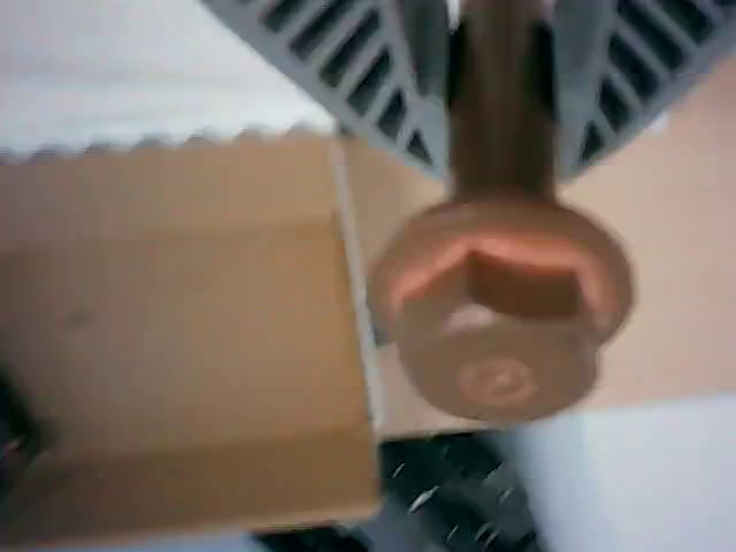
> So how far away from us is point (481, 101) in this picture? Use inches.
Roughly 2.8 inches
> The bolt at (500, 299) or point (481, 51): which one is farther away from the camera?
Point (481, 51)
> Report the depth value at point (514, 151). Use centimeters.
Roughly 6.6 centimeters
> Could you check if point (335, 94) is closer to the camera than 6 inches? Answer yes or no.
Yes
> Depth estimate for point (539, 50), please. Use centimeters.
Roughly 7.5 centimeters
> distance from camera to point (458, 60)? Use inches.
Roughly 3.1 inches
